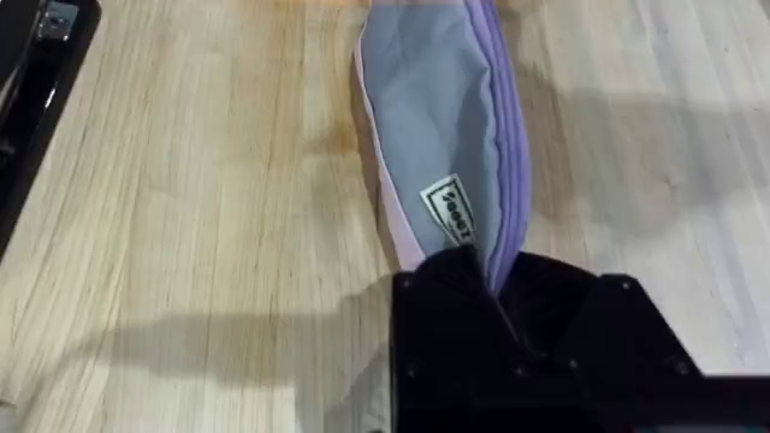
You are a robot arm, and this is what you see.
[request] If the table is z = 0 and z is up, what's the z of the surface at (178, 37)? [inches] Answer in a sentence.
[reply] It's 0.0 inches up.
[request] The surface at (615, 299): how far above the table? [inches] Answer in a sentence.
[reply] Its height is 5.5 inches.
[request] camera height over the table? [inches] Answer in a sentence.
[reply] It's 9.8 inches up.
